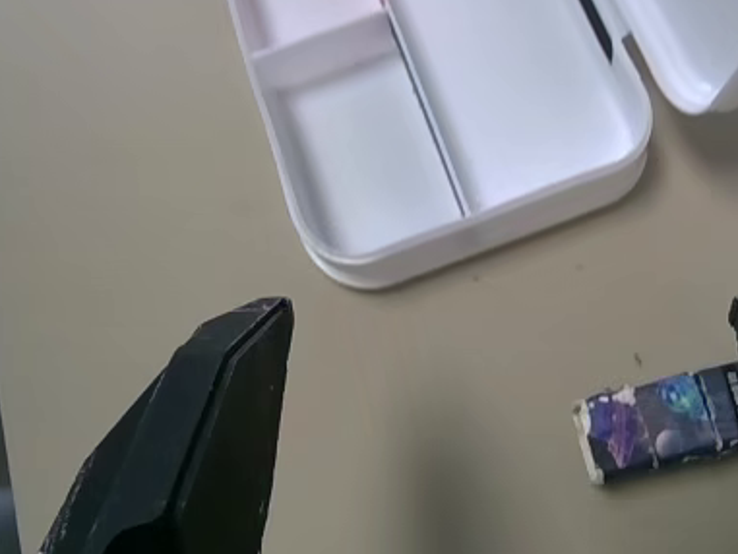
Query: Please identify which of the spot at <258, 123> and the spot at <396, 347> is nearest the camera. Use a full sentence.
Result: Comparing the spot at <258, 123> and the spot at <396, 347>, the smaller distance from the camera belongs to the spot at <396, 347>.
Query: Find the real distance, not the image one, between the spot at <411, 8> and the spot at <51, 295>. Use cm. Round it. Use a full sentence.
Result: The spot at <411, 8> and the spot at <51, 295> are 12 centimeters apart.
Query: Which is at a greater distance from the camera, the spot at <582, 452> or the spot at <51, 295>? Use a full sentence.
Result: Of the two, the spot at <582, 452> and the spot at <51, 295>, the farther is the spot at <51, 295>.
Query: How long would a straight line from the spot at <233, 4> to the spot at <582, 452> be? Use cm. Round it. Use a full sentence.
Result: The vector from the spot at <233, 4> to the spot at <582, 452> has a length of 14 centimeters.
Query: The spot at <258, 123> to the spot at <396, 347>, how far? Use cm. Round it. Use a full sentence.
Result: Taking depth into account, the spot at <258, 123> and the spot at <396, 347> are 7 centimeters apart.
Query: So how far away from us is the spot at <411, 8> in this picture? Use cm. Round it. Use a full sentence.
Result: In camera coordinates, the spot at <411, 8> has a depth of 20 centimeters.
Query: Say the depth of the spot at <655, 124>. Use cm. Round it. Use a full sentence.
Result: The spot at <655, 124> lies at roughly 18 centimeters from the camera.
